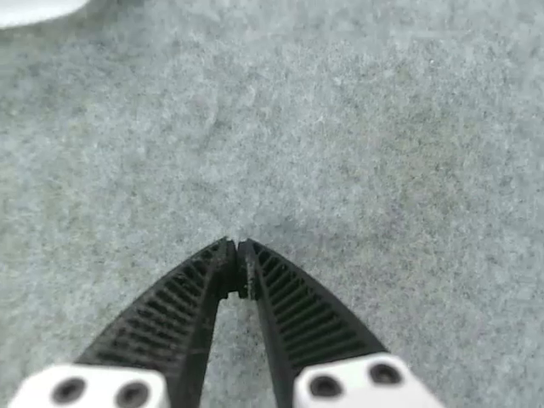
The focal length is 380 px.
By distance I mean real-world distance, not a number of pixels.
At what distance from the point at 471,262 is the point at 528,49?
0.097 m

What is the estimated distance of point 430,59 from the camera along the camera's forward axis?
0.159m

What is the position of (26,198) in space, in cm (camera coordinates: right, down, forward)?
(-7.9, 0.0, 12.7)

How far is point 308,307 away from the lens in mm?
98

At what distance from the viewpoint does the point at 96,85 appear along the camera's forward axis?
0.441 ft

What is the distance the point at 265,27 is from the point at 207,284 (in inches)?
3.92

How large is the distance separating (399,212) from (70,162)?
4.71 inches

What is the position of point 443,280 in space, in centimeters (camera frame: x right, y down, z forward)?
(6.8, 3.1, 15.2)

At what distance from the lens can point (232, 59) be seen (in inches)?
5.64

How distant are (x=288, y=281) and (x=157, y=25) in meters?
0.102

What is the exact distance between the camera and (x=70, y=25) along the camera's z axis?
0.135 metres

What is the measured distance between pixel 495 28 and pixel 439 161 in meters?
0.066

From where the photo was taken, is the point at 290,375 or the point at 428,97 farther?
the point at 428,97

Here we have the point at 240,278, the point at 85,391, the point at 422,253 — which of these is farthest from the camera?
the point at 422,253

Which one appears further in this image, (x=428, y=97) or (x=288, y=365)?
(x=428, y=97)

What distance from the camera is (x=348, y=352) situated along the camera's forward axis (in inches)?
3.23

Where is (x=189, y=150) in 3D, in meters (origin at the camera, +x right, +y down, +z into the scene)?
(-0.028, -0.018, 0.137)

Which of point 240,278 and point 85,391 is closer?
point 85,391

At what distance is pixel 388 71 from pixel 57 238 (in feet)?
0.447

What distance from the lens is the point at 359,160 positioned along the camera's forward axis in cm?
14.9

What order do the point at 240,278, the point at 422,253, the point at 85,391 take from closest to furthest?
the point at 85,391 → the point at 240,278 → the point at 422,253

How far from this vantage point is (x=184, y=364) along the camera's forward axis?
0.079 m

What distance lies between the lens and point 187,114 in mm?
138
